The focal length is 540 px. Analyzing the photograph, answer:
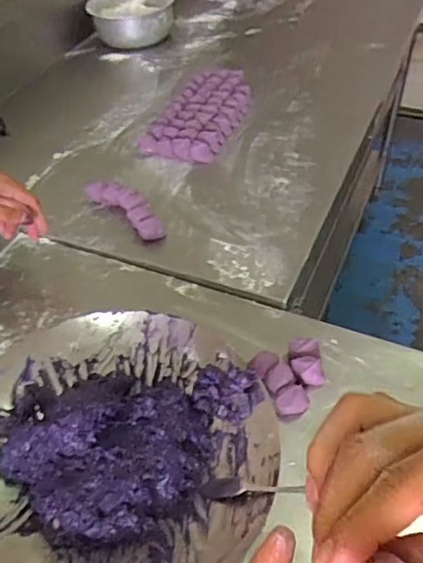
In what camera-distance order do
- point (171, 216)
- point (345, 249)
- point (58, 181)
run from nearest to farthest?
point (171, 216) < point (58, 181) < point (345, 249)

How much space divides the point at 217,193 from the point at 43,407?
0.43m

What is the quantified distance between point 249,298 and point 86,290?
0.711 feet

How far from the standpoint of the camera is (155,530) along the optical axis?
0.48 m

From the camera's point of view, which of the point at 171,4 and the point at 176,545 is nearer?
the point at 176,545

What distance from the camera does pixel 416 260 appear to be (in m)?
2.14

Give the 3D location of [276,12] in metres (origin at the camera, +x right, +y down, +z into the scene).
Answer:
(0.168, -0.691, 1.421)

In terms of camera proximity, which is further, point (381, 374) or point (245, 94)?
point (245, 94)

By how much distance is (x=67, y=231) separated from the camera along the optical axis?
792mm

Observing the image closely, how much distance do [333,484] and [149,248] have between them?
58.3 centimetres

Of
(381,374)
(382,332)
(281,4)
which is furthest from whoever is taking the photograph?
(382,332)

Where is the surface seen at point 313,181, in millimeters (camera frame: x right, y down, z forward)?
(164, -161, 876)

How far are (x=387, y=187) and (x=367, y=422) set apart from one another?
2.37m

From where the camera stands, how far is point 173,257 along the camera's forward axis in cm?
75.1

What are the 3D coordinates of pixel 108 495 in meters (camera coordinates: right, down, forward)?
(-0.090, 0.188, 0.467)

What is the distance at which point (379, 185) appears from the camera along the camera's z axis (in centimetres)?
240.0

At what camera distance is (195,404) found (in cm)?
54.3

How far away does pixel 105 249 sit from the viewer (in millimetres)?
767

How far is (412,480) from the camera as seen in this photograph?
0.625ft

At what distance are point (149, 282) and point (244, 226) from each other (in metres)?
0.17

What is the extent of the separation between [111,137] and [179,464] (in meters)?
0.65

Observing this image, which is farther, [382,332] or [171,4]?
[382,332]

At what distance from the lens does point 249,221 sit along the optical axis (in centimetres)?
79.5
